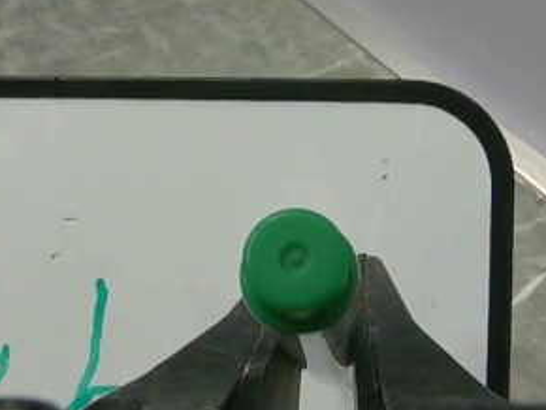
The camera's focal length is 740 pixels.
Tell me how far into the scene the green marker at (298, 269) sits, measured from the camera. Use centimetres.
9.3
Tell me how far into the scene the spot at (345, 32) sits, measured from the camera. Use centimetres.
51.1
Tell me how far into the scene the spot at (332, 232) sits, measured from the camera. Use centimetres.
9.4
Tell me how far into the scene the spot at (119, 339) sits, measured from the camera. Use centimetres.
20.1
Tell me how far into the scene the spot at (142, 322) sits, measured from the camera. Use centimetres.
19.9
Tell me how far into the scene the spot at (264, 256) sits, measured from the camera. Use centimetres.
9.4
